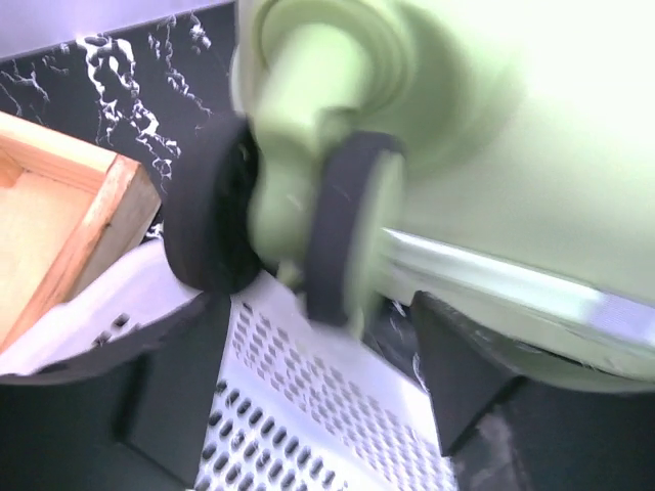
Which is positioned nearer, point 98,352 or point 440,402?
point 98,352

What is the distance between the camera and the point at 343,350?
174 mm

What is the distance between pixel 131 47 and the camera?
339 mm

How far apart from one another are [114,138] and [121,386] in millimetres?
292

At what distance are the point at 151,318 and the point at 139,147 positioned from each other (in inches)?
6.83

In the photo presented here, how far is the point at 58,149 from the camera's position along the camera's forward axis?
240mm

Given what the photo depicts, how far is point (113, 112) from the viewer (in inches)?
12.38

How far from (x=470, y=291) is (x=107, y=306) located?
6.14 inches

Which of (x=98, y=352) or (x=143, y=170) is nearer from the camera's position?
(x=98, y=352)

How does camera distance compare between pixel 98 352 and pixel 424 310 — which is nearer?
pixel 98 352

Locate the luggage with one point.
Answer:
[512,134]

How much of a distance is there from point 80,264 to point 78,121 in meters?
0.15

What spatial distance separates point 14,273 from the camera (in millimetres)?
252

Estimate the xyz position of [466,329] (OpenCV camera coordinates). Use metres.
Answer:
(0.036, 0.021, 0.103)

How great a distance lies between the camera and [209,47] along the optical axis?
350 millimetres

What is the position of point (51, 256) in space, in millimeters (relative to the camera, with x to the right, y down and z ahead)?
(-181, 5, 258)

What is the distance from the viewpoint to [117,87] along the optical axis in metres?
0.32

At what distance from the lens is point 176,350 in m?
0.10
